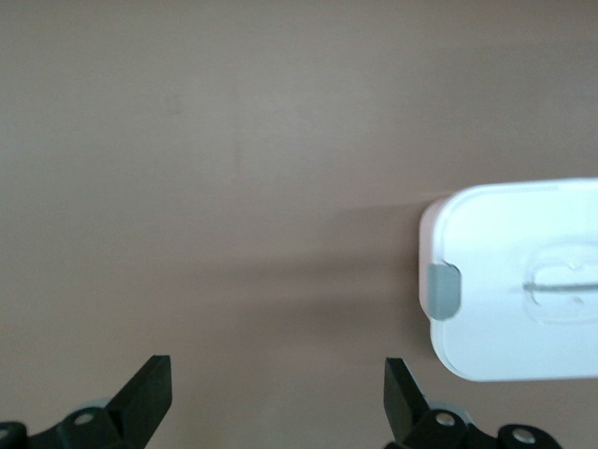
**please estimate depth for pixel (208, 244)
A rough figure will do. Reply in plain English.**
Looks like 557 millimeters.

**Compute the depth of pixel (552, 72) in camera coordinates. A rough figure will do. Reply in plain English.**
I'd estimate 522 millimeters.

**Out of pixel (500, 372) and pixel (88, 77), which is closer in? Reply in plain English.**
Pixel (500, 372) is closer.

